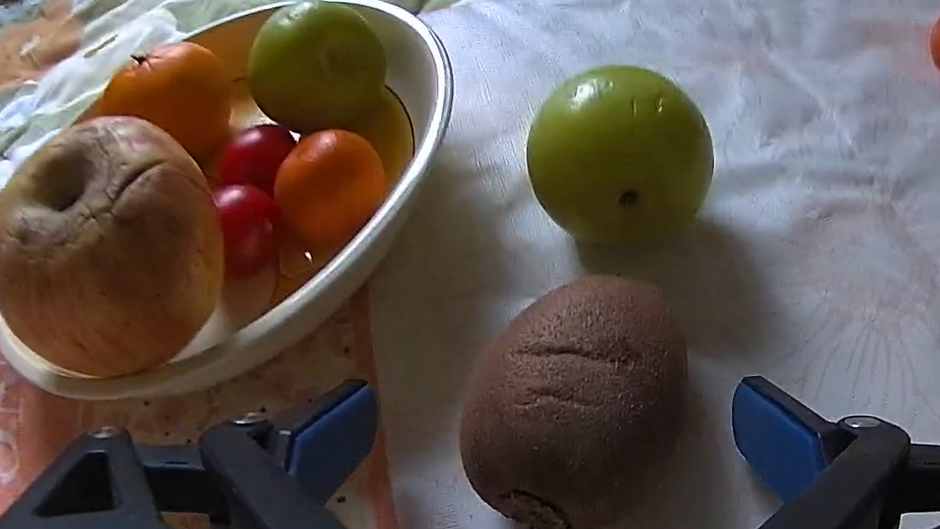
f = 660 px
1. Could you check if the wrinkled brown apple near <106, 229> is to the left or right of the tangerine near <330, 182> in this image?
left
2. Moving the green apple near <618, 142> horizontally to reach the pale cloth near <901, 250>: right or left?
right
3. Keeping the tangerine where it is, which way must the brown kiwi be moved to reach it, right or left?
left
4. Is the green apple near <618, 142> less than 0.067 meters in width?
yep
